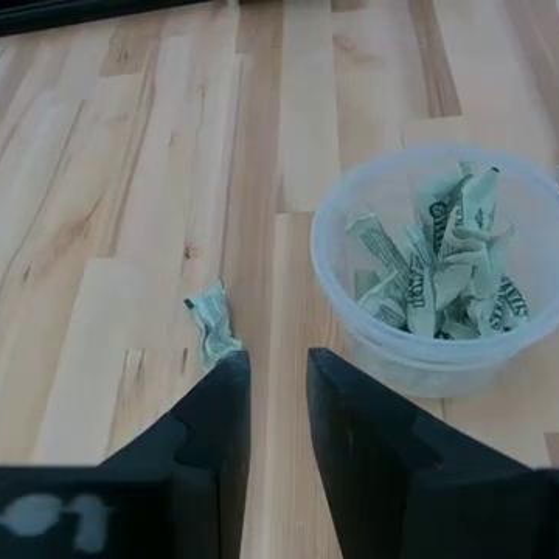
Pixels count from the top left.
Prompt: Would the right arm have the shorter reach to the cup near column 451, row 264, if arms stood at the photo's left and right edges?
Response: yes

Prompt: Starting from the centre of the picture, which direction leads away from the cup near column 451, row 264, right or left?
Response: left

